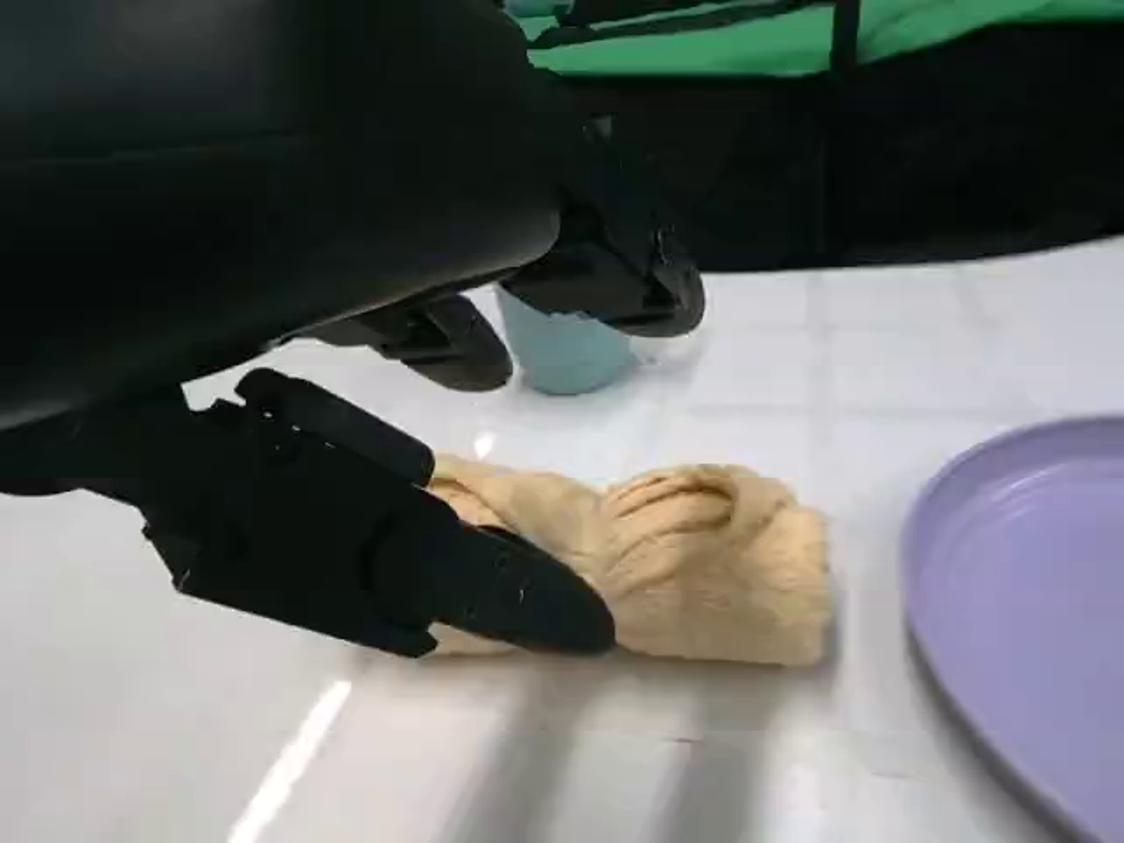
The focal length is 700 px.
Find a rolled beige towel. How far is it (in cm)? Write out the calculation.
Location: (703, 559)
Edge pixels: (624, 646), (636, 476)
Size in pixels = sqrt((636 - 624)^2 + (646 - 476)^2) = 170 px
Physical size: about 5.8 cm
Distance = focal length * physical size / size in pixels = 700 * 5.8 / 170 = 23.9 cm
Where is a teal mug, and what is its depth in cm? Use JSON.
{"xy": [562, 352], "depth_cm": 38.8}
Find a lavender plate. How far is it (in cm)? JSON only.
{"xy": [1037, 615], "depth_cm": 22.5}
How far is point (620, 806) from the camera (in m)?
0.205
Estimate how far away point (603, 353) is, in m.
0.396
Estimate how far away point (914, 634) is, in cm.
23.5
